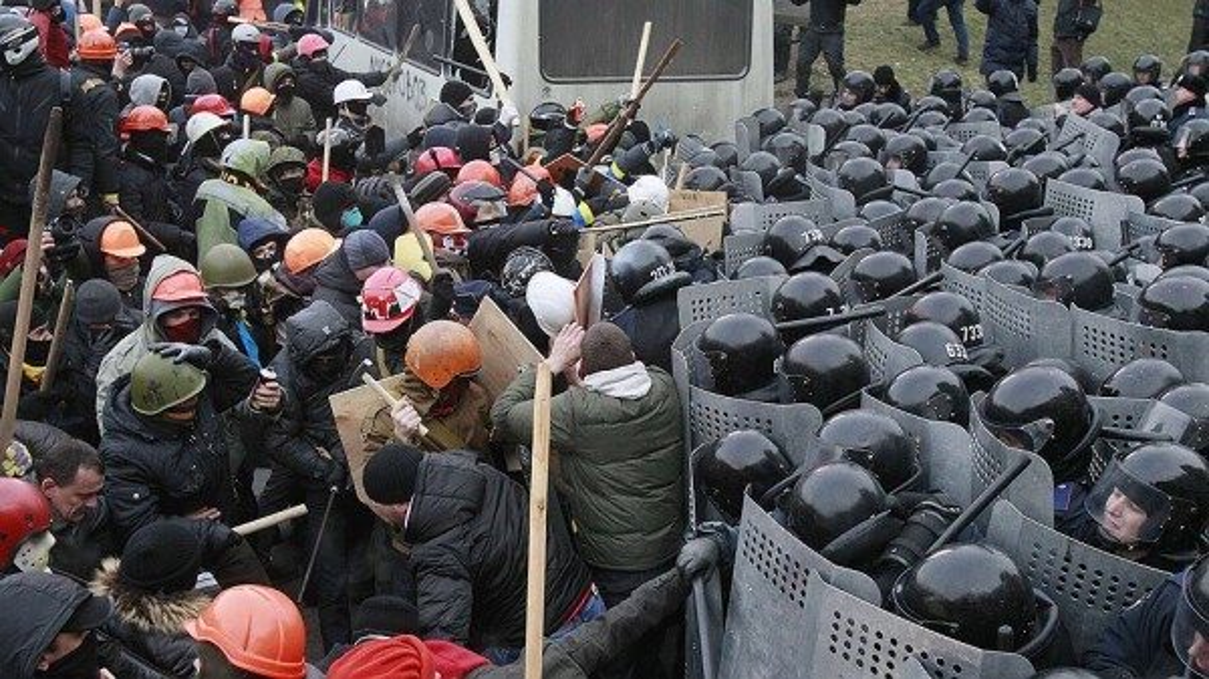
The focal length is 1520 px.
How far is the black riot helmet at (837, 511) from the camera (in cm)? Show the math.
Edge pixels: (788, 526), (872, 474)
Physical span ≈ 29.5 cm
Span in the image = sqrt((872 - 788)^2 + (526 - 474)^2) = 99 px
Distance from the camera = focal length * physical span / span in the image = 1520 * 29.5 / 99 = 452.9 cm
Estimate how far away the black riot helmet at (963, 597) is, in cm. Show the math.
Edge pixels: (891, 596), (1034, 596)
Physical span ≈ 37.6 cm
Span in the image = 1034 - 891 = 143 px
Distance from the camera = focal length * physical span / span in the image = 1520 * 37.6 / 143 = 399.7 cm
